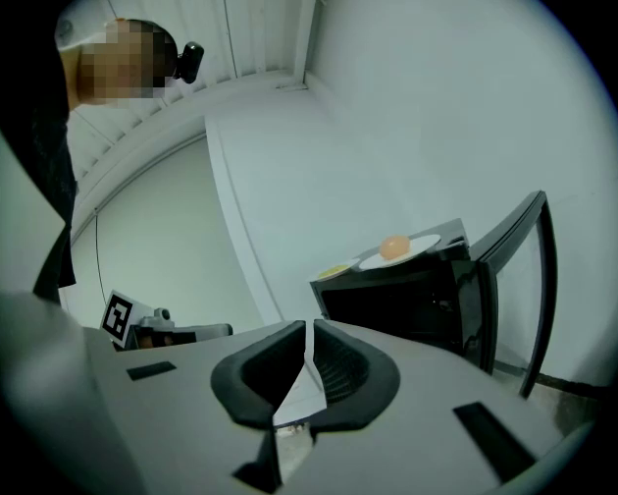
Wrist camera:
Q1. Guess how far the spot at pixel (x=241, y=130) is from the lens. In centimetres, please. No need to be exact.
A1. 92 centimetres

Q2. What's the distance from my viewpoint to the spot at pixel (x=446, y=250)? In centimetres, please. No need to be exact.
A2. 14 centimetres

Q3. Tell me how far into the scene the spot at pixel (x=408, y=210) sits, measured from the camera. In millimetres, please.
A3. 834 millimetres

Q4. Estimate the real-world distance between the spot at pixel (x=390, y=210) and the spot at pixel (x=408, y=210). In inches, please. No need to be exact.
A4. 5 inches

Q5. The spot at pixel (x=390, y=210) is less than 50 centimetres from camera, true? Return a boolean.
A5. false

